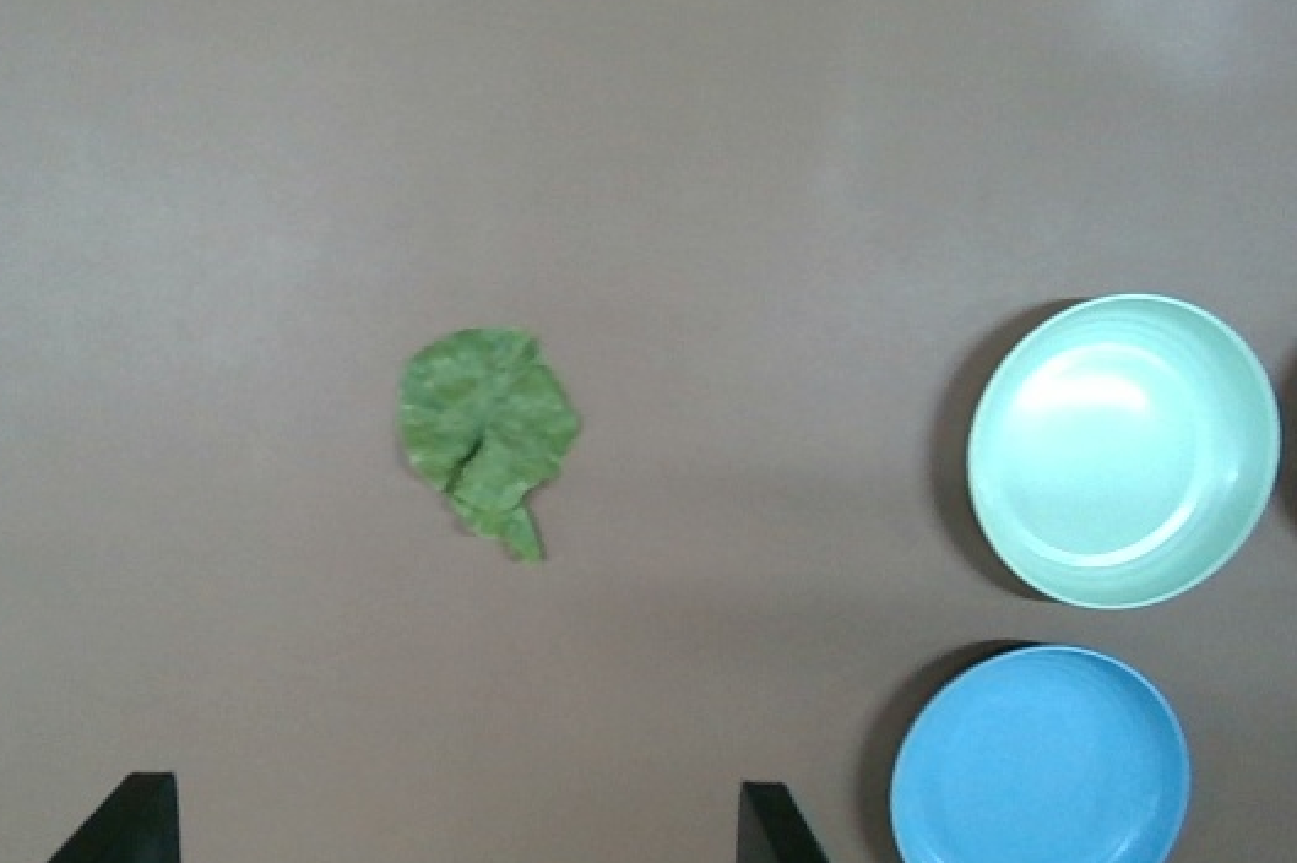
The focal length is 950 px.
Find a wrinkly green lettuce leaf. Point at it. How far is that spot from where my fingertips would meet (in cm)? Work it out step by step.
Where the fingertips would meet: at (460, 828), depth ≈ 16.4 cm
Wrinkly green lettuce leaf: at (489, 422), depth ≈ 59.2 cm
Forward = object depth - fingertip depth = 59.2 - 16.4 = 42.8 cm
Right of the fingertips ≈ -0.9 cm
Down from the fingertips ≈ -9.1 cm
Straight-line distance = √(forward² + right² + down²) = √(42.8² + (-0.9)² + (-9.1)²) = 43.8 cm
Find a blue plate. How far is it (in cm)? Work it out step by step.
Position in the image: (1038, 802)
Edge pixels: (893, 789), (1187, 789)
Apparent size = 1187 - 893 = 294 px
Actual size ≈ 19.7 cm
Distance = focal length · actual size / apparent size = 950 · 19.7 / 294 = 63.7 cm
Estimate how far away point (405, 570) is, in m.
0.604
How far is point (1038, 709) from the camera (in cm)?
62.3
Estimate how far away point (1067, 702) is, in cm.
62.3
